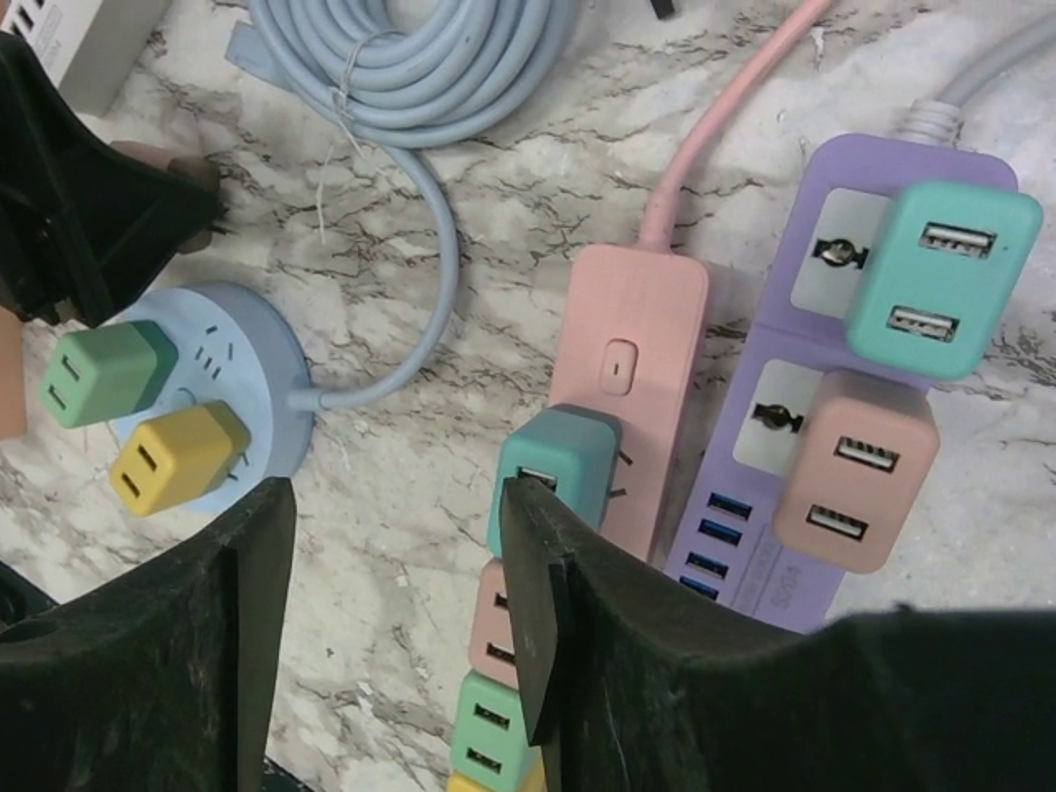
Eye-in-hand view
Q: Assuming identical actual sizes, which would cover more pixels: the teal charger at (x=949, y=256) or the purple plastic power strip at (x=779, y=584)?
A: the teal charger
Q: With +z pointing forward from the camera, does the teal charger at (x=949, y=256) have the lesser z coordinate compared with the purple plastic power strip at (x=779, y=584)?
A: yes
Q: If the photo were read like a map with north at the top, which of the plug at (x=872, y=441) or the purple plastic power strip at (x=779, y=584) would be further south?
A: the purple plastic power strip
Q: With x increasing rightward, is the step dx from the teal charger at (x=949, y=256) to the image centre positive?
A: no
